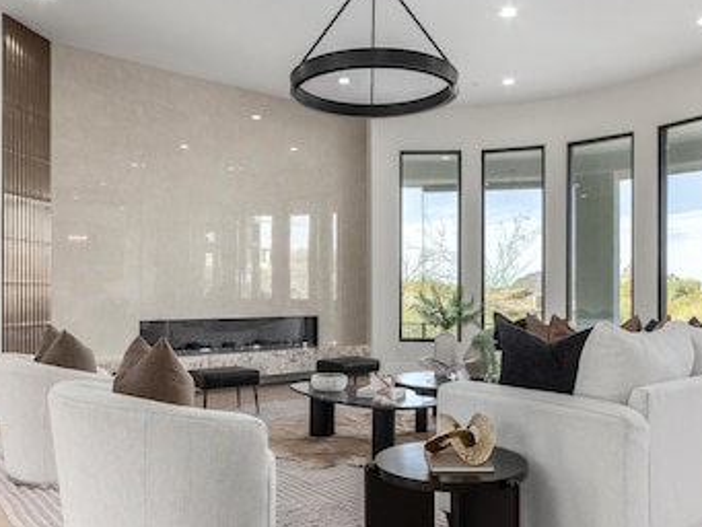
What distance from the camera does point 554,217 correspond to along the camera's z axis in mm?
7682

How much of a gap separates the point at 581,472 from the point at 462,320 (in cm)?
534

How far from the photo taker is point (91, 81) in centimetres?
638

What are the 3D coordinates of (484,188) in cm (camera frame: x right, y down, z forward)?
(174, -97, 816)

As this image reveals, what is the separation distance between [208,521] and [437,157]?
6.67 meters

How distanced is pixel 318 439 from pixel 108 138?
384cm

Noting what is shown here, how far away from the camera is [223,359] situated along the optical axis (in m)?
7.04

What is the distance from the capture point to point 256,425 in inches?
96.2

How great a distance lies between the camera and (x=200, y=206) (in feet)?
23.2

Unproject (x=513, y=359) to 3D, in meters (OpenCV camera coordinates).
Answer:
(0.70, 0.41, 2.67)

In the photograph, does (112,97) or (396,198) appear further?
(396,198)

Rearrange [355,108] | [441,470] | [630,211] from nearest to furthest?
[441,470] → [355,108] → [630,211]

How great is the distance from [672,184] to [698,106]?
848 mm

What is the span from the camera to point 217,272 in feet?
23.6

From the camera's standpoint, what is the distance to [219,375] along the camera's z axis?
516 cm

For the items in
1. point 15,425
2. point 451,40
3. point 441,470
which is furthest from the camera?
point 451,40

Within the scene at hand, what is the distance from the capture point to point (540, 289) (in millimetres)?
7774

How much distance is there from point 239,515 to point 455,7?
4.38m

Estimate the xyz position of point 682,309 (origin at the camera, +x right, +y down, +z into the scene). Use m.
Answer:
(3.56, 0.50, 6.65)

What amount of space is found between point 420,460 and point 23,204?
4.76 m

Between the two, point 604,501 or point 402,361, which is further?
point 402,361

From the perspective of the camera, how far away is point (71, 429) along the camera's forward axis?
2336 millimetres

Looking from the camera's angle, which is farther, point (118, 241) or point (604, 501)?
point (118, 241)
